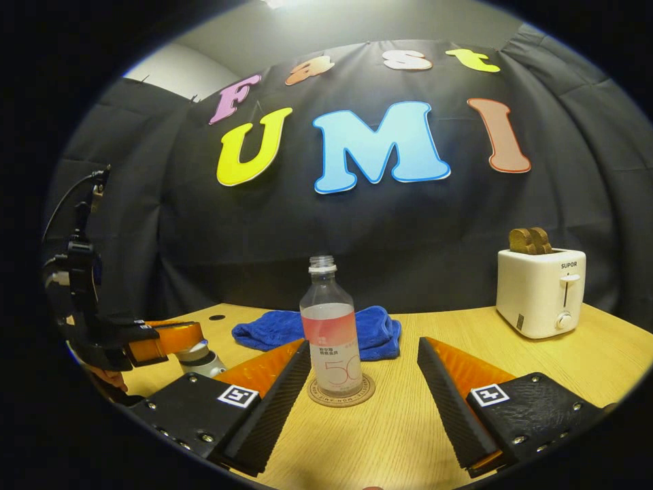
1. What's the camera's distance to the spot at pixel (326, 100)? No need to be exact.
59 centimetres
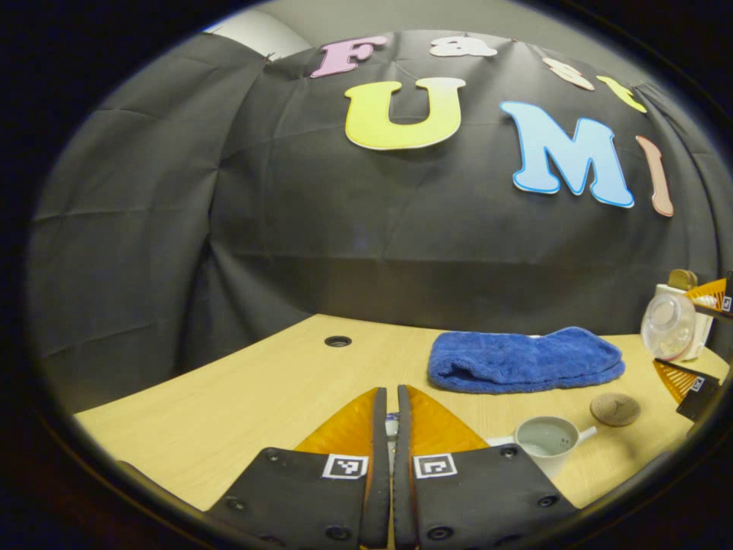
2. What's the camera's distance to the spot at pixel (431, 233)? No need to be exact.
54 centimetres
